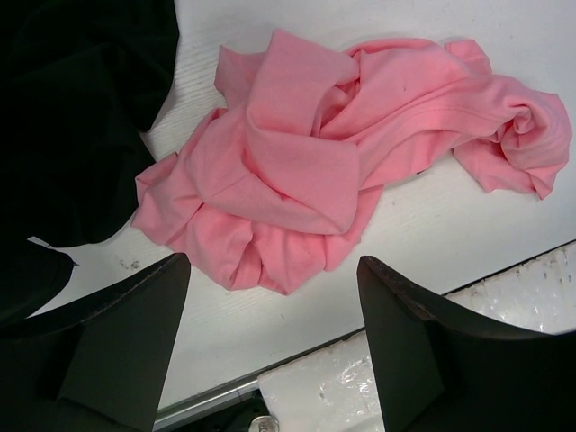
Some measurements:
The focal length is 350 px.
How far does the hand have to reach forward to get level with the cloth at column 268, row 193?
Approx. 8.8 cm.
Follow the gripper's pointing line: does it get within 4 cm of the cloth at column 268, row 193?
No
